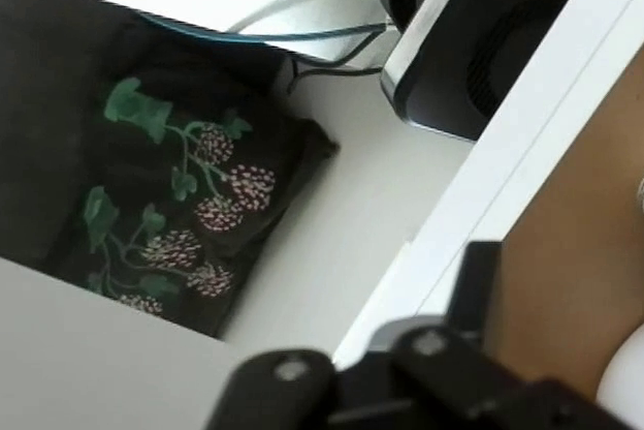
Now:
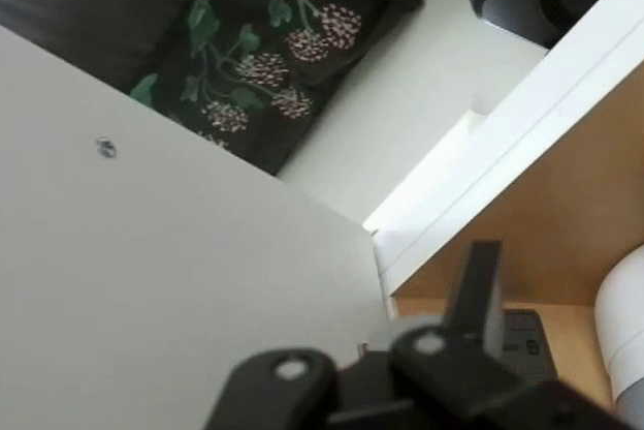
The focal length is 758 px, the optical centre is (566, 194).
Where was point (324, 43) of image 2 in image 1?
[237, 208]
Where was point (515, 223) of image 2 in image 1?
hidden
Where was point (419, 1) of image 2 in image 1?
[334, 146]
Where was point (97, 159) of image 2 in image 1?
out of view
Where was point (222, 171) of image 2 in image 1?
[111, 325]
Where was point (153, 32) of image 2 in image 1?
[45, 235]
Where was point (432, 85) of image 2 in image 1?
[362, 227]
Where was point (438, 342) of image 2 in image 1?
on the gripper
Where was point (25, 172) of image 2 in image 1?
out of view
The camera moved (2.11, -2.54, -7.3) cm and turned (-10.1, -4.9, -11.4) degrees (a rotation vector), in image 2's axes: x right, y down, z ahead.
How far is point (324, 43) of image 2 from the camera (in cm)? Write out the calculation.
Same point in image 1: (237, 208)
Lens distortion: small
Without the rotation = (237, 208) rotated by (10.1, 4.9, 11.4) degrees = (322, 17)
Shift in y = 17 - 43 = -26 px
Pixels from centre = 17 - 194 = -177 px
Depth = (focal length * move down - pixels from centre * move ahead) / shift = (758 * (-2.54) - (-177) * (-7.3)) / (-26) = (-1925.32 - 1292.1) / (-26) = -3217.42 / (-26) = 123.7 cm
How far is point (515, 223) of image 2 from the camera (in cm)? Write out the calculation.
Same point in image 1: hidden, so can't triangulate
Depth by eye: about 48.5 cm
